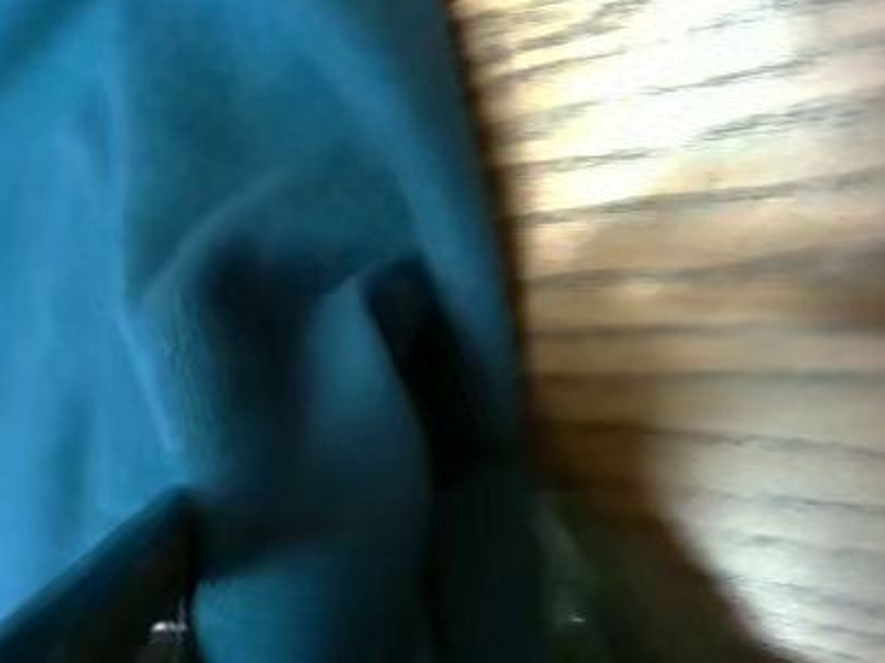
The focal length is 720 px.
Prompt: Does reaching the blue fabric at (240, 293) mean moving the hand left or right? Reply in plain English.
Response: The side of the gripper that the blue fabric at (240, 293) is on is the left.

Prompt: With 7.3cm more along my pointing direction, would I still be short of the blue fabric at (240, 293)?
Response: No.

